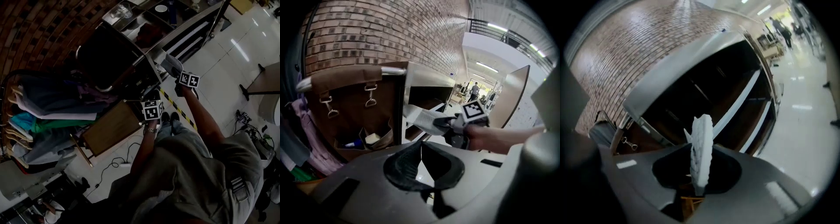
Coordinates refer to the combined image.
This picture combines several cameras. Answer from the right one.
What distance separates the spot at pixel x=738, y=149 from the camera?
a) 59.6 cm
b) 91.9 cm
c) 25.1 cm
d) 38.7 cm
d
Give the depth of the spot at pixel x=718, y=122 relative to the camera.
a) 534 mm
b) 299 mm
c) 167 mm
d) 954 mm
b
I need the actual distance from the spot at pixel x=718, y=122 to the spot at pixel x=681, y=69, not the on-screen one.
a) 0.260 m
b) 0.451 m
a
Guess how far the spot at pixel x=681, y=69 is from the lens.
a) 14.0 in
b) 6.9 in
b
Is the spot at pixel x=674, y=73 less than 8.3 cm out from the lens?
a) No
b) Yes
a
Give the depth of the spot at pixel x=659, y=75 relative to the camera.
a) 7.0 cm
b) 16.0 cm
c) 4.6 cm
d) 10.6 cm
b
